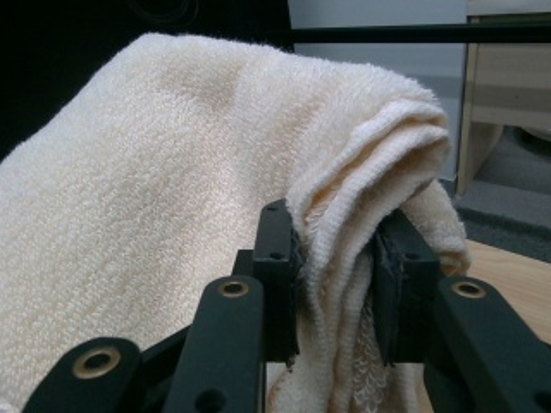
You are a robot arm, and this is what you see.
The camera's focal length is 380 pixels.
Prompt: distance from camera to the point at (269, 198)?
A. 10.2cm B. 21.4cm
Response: A

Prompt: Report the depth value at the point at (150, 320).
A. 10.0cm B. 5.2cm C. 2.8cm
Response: A

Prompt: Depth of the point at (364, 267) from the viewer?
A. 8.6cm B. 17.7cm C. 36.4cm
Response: A

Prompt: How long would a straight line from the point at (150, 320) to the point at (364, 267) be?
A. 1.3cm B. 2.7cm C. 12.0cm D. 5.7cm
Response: D

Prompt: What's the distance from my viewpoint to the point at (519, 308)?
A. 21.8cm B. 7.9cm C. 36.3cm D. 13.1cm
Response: C

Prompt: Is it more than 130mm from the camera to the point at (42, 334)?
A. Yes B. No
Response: B

